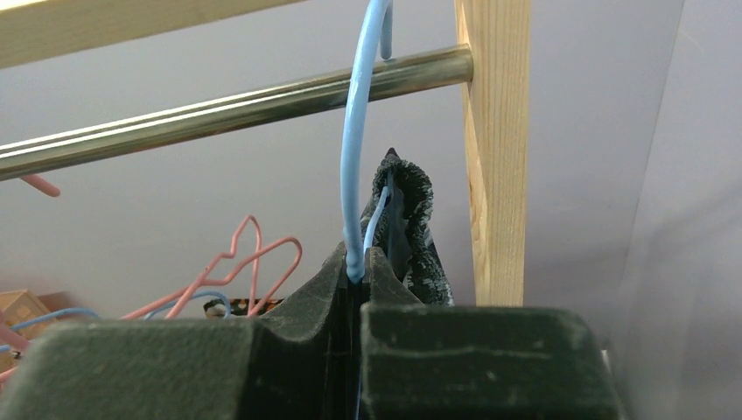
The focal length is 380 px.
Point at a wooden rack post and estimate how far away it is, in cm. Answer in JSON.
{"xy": [493, 21], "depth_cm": 9.2}
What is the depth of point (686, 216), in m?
0.385
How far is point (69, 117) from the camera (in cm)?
43.7
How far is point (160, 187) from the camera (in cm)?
49.6
